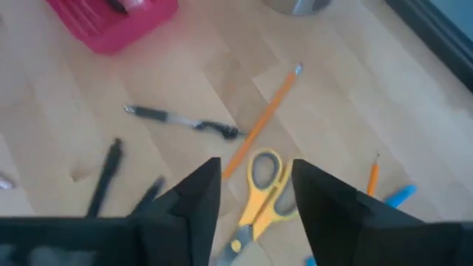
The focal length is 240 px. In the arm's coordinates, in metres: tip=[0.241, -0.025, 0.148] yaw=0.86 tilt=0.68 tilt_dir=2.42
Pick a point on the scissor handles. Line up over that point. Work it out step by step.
Scissor handles: at (263, 184)
Spot straight below the gripper: (245, 193)
Offset right in the image ≈ 0.018 m
Offset up in the image ≈ 0.009 m
Image right, in the arm's axes = (cos(yaw), sin(yaw)) = (cos(0.86), sin(0.86)) = (0.652, 0.758)
Image up, in the arm's axes = (-sin(yaw), cos(yaw)) = (-0.758, 0.652)
Move = offset right × image right + offset up × image up = 0.018 × (0.652, 0.758) + 0.009 × (-0.758, 0.652) = (0.005, 0.020) m
Goal = tip + move = (0.241, -0.025) + (0.005, 0.020) = (0.246, -0.005) m
Distance to move = √(0.005² + 0.020²) = 0.021 m
Already lined up (within 0.02 m)? 0.021 ≥ 0.02, so no
